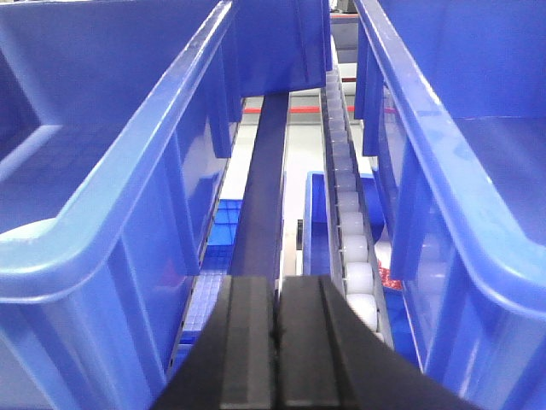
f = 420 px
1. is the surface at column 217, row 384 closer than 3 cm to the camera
No.
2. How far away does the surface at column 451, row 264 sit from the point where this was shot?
Around 19.1 cm.
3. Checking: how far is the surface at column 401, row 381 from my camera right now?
Estimated at 6.8 cm.
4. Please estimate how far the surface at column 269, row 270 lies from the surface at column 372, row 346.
Somewhere around 26.9 cm.
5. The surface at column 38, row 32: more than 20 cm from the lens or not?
Yes.
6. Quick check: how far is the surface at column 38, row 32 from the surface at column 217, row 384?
Roughly 58.8 cm.
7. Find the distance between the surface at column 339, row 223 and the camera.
About 42.9 cm from the camera.
